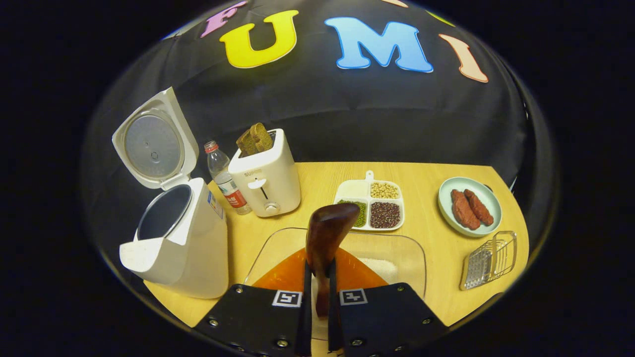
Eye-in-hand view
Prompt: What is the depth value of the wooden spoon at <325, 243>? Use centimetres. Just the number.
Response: 8.4

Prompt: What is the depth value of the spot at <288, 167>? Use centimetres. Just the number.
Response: 34.0

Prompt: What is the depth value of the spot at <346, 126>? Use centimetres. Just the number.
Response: 51.2

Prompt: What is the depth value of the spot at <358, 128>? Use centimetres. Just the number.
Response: 51.0

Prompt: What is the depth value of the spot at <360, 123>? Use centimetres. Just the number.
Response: 49.7

